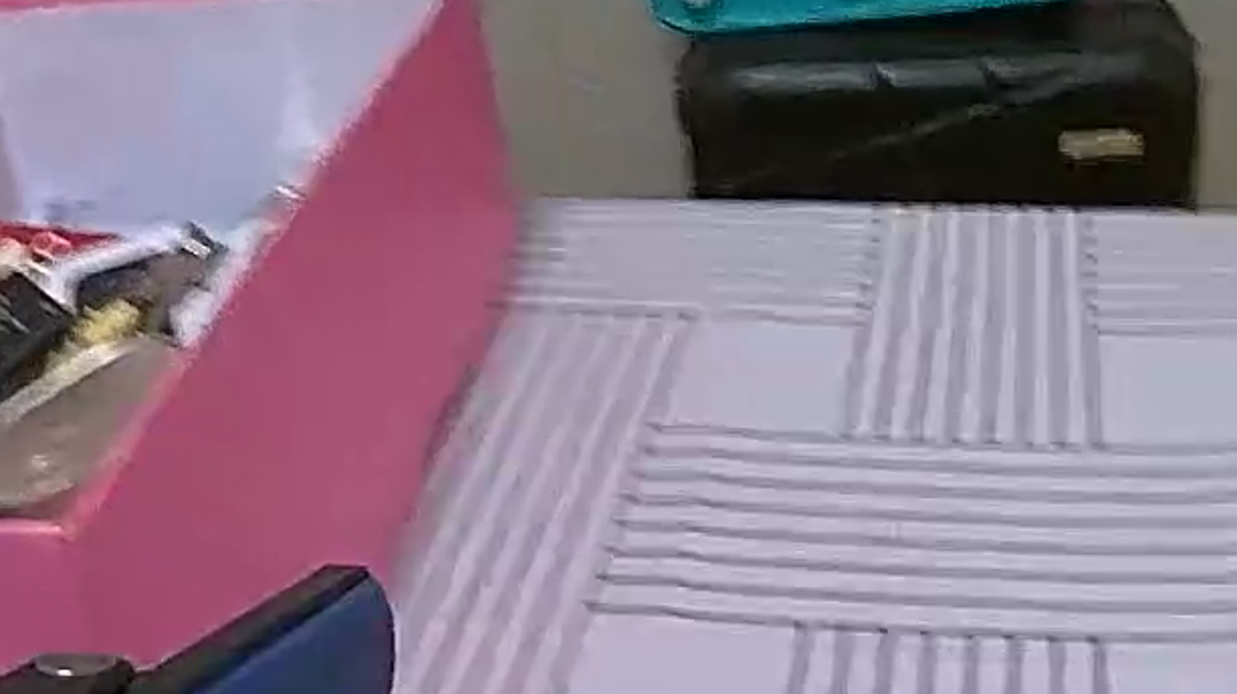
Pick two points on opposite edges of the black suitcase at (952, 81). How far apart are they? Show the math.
True size ≈ 35.5 cm
Edge pixels: (677, 77), (1199, 85)
Size in the image = √((1199 − 677)² + (85 − 77)²) = 522 px
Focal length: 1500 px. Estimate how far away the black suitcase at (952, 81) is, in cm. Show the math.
Distance from the camera = focal length × true size ÷ size in the image = 1500 × 35.5 ÷ 522 = 102.0 cm
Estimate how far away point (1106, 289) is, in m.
0.49
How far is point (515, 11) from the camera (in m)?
1.22
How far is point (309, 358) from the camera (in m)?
0.33
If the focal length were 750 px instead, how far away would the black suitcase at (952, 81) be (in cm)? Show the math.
Distance from the camera = focal length × true size ÷ size in the image = 750 × 35.5 ÷ 522 = 51.0 cm
